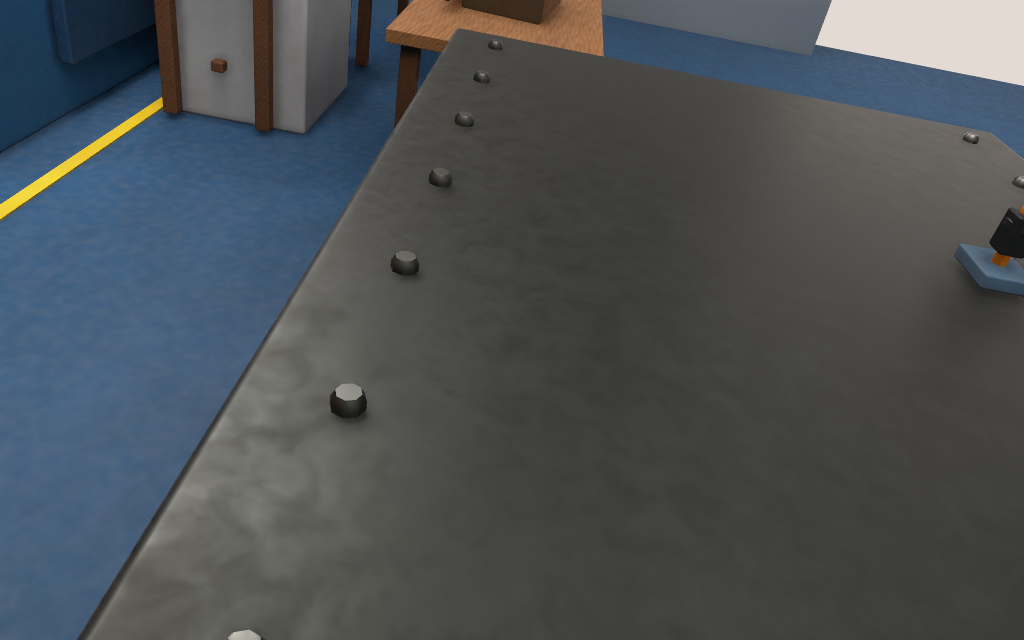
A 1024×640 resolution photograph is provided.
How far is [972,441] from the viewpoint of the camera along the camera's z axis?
3.492 ft

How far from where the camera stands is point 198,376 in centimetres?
225.2

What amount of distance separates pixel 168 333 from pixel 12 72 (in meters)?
1.567

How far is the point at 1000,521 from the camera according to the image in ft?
3.080

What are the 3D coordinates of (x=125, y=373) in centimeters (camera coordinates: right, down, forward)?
(-110.0, 15.2, 221.2)

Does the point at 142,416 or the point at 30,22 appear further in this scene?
the point at 30,22

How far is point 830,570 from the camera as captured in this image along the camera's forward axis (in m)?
0.829

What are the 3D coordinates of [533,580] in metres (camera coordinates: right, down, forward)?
(0.021, 0.253, 0.754)

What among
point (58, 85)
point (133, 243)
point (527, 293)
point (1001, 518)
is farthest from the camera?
point (58, 85)

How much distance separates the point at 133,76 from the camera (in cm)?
404.8

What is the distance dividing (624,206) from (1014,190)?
1186mm

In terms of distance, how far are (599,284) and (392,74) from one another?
3910 mm

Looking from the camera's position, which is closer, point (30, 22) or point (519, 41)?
point (519, 41)

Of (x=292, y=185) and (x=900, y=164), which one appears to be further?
(x=292, y=185)

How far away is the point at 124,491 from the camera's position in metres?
1.875

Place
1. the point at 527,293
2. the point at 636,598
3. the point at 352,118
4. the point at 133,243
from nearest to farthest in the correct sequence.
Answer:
the point at 636,598 → the point at 527,293 → the point at 133,243 → the point at 352,118

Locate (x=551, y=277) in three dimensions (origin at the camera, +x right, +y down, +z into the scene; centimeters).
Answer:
(6.3, -6.8, 124.0)

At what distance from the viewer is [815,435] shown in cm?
101.7

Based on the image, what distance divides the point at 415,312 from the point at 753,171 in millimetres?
1039

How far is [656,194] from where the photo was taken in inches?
62.53

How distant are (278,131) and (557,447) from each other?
10.759 feet

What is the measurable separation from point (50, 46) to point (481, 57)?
223.3 cm

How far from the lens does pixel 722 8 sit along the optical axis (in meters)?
7.066
